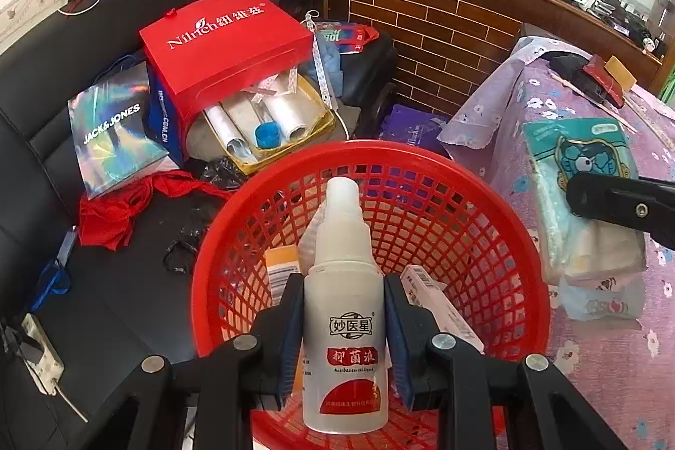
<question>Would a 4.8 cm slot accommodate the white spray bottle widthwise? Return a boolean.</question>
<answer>True</answer>
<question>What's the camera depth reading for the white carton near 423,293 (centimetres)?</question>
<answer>22.2</answer>
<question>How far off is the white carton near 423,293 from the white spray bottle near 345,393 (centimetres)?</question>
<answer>14.8</answer>
